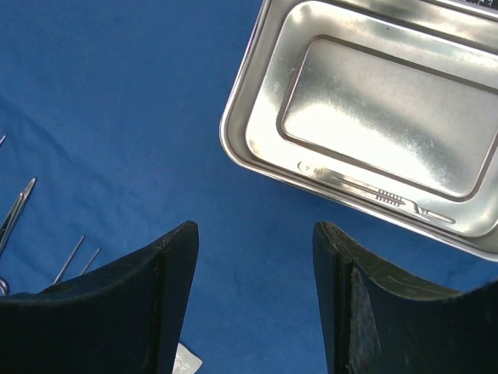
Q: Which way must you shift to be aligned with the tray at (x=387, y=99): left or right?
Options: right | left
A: right
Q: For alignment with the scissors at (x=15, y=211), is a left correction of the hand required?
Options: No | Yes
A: Yes
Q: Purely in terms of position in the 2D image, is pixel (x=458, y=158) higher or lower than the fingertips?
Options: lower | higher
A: higher
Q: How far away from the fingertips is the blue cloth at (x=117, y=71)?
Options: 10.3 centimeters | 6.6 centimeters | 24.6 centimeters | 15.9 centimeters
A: 24.6 centimeters
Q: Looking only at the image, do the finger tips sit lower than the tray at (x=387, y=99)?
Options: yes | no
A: yes
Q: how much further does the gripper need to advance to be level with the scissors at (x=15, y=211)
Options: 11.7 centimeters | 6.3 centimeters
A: 11.7 centimeters
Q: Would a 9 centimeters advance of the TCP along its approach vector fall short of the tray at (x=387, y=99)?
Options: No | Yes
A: Yes
